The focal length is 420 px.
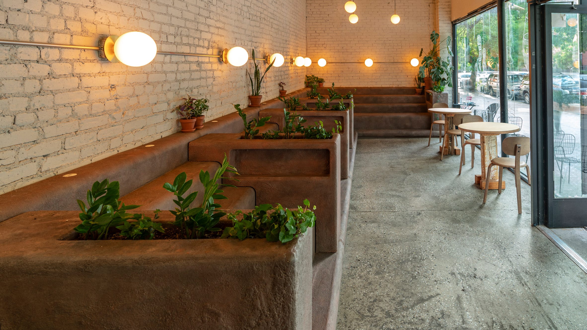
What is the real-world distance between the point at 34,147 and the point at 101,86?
71 centimetres

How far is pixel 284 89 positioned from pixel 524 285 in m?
6.73

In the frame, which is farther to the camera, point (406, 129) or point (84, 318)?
point (406, 129)

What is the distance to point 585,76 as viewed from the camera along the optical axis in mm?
3688

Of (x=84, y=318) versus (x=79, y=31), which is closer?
(x=84, y=318)

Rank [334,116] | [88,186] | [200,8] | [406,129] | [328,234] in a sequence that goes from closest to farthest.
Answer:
[88,186], [328,234], [200,8], [334,116], [406,129]

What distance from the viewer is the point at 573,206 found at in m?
3.88

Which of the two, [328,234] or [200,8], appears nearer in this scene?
[328,234]

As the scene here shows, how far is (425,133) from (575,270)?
6.44 meters

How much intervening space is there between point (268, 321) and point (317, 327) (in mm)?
1148

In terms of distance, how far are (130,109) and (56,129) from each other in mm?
847

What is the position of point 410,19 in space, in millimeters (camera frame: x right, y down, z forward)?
(3193, -3964, 11477)

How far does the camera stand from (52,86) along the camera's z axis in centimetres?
237

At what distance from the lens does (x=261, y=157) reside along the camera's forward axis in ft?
11.3

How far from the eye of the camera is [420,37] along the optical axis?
37.9 ft

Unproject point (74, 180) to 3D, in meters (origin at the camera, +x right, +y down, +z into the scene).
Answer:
(-1.20, 0.08, 2.31)

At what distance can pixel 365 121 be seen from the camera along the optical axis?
9.77 meters

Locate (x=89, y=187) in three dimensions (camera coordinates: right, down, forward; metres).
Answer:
(-1.15, 0.13, 2.38)

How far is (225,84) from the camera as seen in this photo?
5328 millimetres

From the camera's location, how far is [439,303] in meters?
2.69

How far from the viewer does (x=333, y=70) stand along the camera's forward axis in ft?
39.5

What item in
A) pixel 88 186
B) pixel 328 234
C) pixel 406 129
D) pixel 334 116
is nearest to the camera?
pixel 88 186

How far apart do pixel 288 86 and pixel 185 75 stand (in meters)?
5.37
